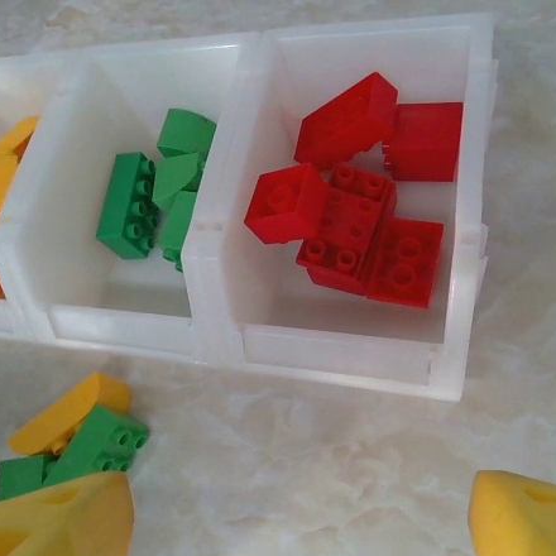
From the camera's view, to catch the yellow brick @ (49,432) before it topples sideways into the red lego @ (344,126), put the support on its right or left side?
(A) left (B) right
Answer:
B
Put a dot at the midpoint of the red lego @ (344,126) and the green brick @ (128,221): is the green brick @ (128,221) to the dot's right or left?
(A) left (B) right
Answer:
A
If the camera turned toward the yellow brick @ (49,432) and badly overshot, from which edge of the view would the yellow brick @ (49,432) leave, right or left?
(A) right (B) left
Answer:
A
